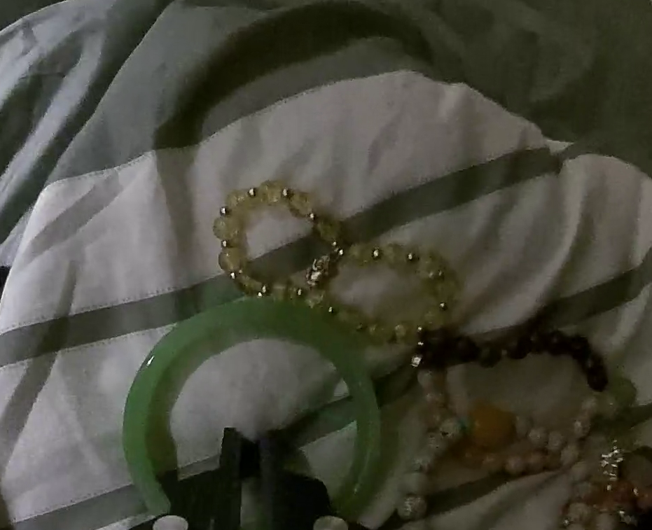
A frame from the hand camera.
Is a rumpled grey-and-white striped duvet visible?
Yes
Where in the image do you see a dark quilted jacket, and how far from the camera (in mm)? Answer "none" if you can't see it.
none
